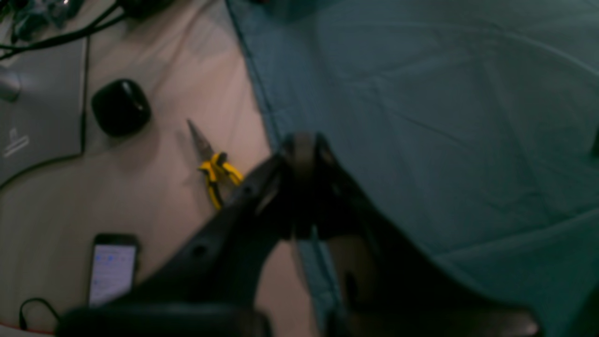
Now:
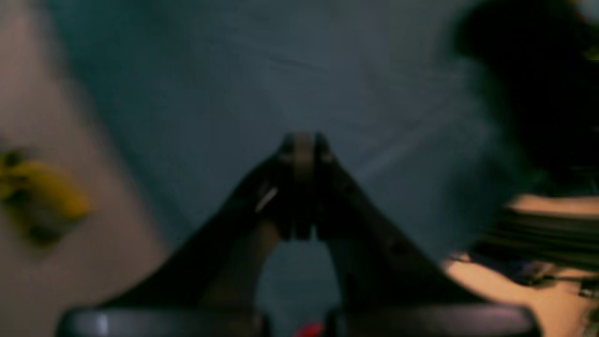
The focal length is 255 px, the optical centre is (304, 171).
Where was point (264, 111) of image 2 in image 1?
[394, 164]
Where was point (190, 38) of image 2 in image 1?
[349, 94]
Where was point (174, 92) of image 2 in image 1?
[326, 133]
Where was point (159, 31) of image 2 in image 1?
[328, 86]
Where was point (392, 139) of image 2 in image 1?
[518, 222]
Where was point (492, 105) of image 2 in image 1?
out of view
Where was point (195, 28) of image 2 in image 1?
[356, 87]
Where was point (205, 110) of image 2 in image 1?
[346, 152]
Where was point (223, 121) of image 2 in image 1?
[358, 165]
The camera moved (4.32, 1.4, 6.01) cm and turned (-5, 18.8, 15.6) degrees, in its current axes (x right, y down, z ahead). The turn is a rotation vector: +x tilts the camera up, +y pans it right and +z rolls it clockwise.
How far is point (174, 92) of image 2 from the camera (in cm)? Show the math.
In image 1: (326, 133)
Lens distortion: small
Corrected for the turn = (326, 133) rotated by (5, -18.8, -15.6) degrees = (227, 115)
Parallax in x = 227 − 174 = 53 px
Pixels from centre = 227 − 304 = -77 px
Depth = (focal length × move right − pixels from centre × move ahead) ÷ parallax = (255 × 4.32 − (-77) × 6.01) ÷ 53 = (1101.6 − (-462.77)) ÷ 53 = 1564.37 ÷ 53 = 29.5 cm
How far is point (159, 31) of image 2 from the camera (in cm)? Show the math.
In image 1: (328, 86)
Lens distortion: small
Corrected for the turn = (328, 86) rotated by (5, -18.8, -15.6) degrees = (214, 65)
Parallax in x = 214 − 159 = 55 px
Pixels from centre = 214 − 304 = -90 px
Depth = (focal length × move right − pixels from centre × move ahead) ÷ parallax = (255 × 4.32 − (-90) × 6.01) ÷ 55 = (1101.6 − (-540.9)) ÷ 55 = 1642.5 ÷ 55 = 29.9 cm
